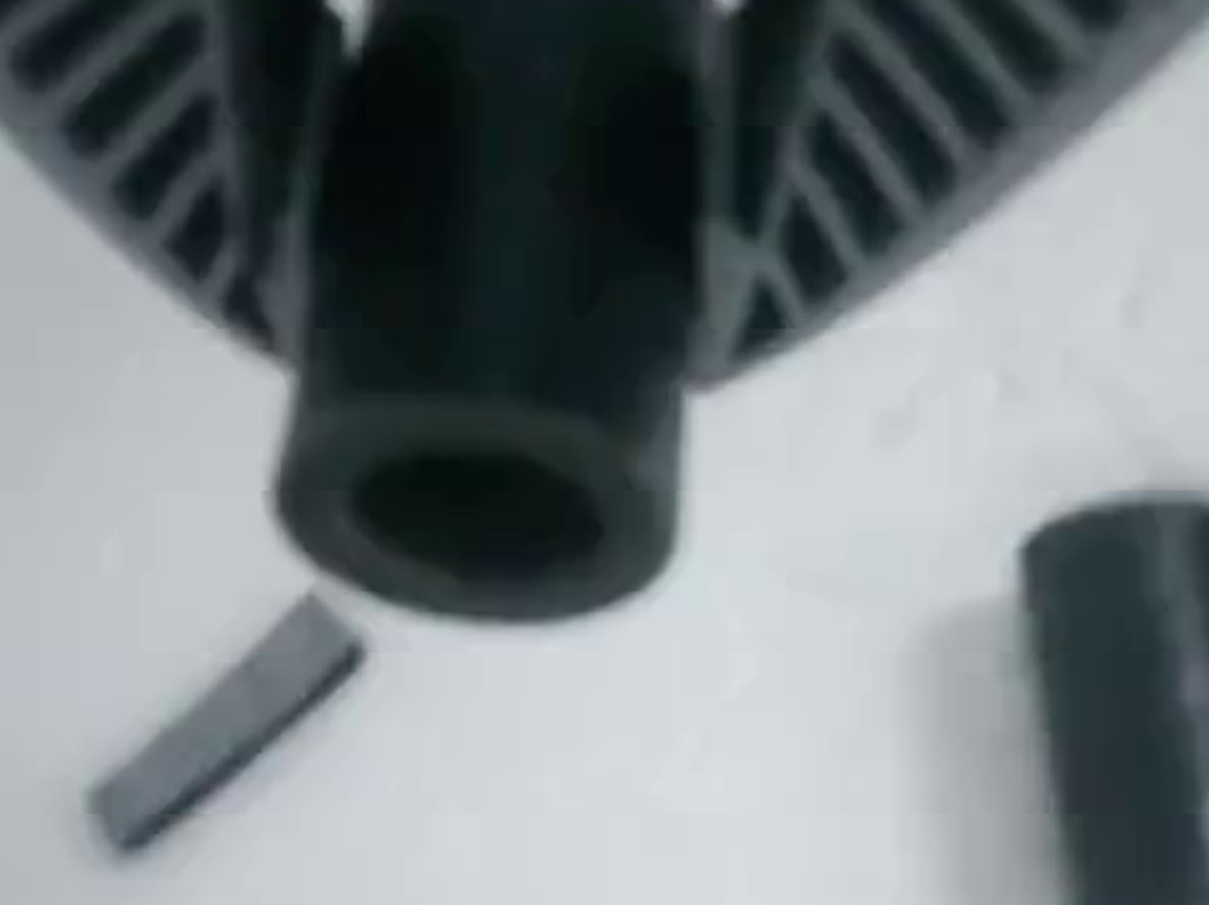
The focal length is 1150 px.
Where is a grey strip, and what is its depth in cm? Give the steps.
Position in the image: (223, 726)
Opposite edges: (197, 700), (252, 759)
Span in the image = sqrt((252 - 197)^2 + (759 - 700)^2) = 81 px
Actual span ≈ 1.4 cm
Distance = focal length * actual span / span in the image = 1150 * 1.4 / 81 = 19.9 cm
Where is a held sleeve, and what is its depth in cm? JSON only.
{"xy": [502, 347], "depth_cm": 10.4}
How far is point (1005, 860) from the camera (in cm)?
22.6
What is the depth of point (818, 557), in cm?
20.6
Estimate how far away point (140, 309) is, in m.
0.185
